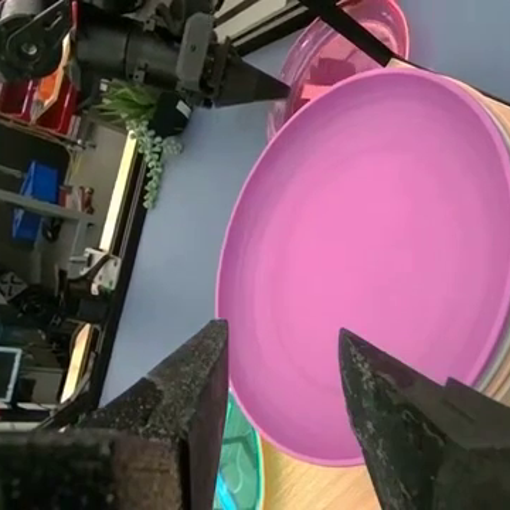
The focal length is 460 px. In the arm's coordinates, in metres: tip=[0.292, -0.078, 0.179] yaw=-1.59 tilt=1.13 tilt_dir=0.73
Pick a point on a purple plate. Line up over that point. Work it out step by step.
Purple plate: at (373, 242)
Going straight down, the gripper lands at: (500, 367)
Offset right in the picture ≈ -0.057 m
Offset up in the picture ≈ 0.072 m
Picture right, in the arm's axes = (cos(yaw), sin(yaw)) = (cos(-1.59), sin(-1.59)) = (-0.019, -1.000)
Picture up, in the arm's axes = (-sin(yaw), cos(yaw)) = (1.000, -0.019)
Move = offset right × picture right + offset up × picture up = -0.057 × (-0.019, -1.000) + 0.072 × (1.000, -0.019) = (0.073, 0.056) m
New position = tip + move = (0.292, -0.078) + (0.073, 0.056) = (0.365, -0.022) m
Distance to move = √(0.073² + 0.056²) = 0.092 m
Lined up to begin with (within 0.02 m)? 0.092 ≥ 0.02, so no
